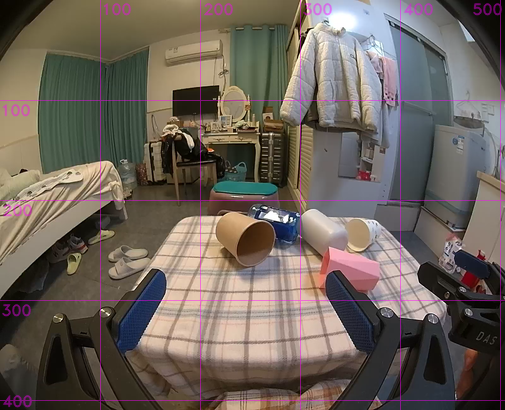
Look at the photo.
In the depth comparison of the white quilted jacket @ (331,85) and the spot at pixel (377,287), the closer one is the spot at pixel (377,287).
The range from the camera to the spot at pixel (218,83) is 2.3 metres.
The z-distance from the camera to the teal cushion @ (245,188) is 0.9 metres.
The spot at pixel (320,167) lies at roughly 1.2 metres from the camera.
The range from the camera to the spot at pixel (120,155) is 2.9 metres.
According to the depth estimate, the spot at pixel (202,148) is 1.9 metres from the camera.
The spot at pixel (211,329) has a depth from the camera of 0.2 metres.
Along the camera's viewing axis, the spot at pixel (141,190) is 2.5 metres out.
